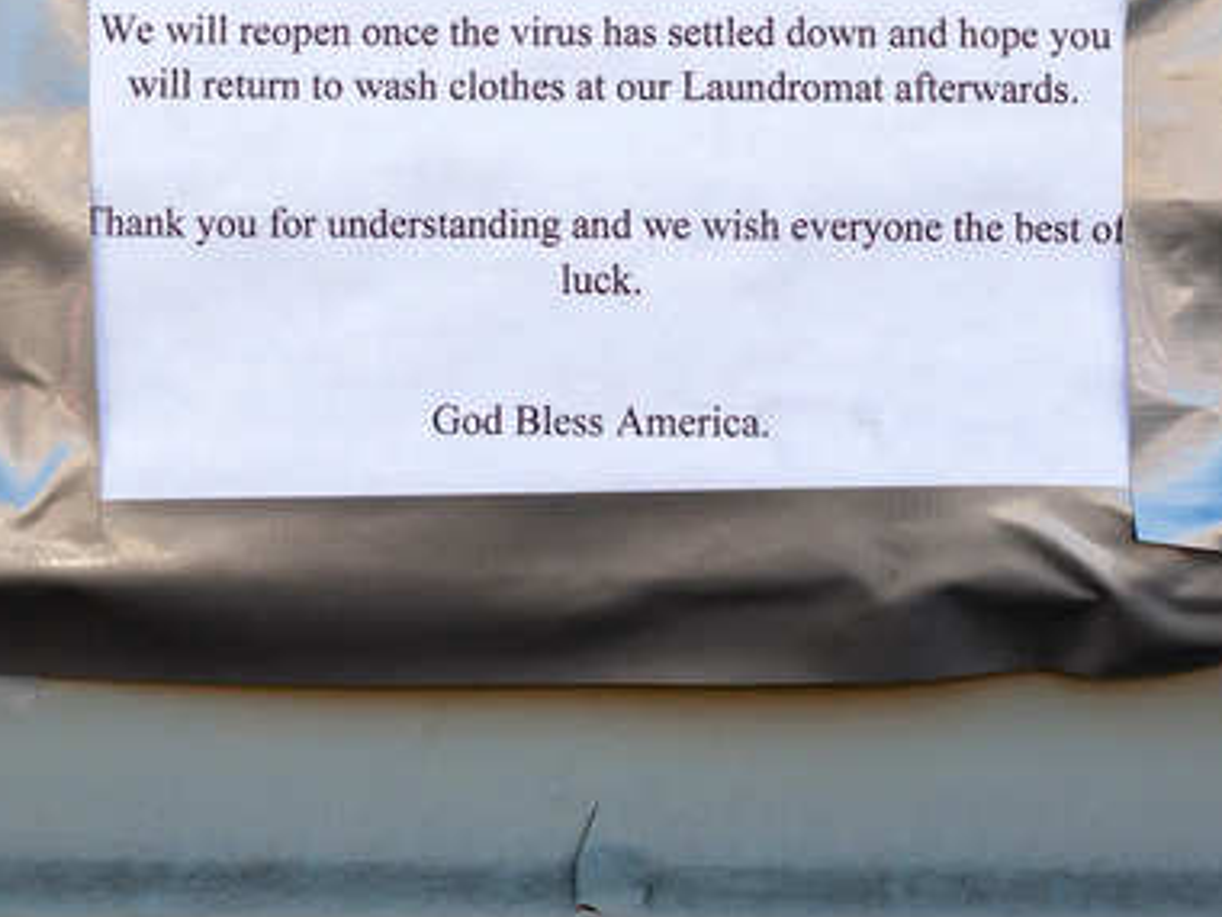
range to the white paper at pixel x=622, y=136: 55.7 cm.
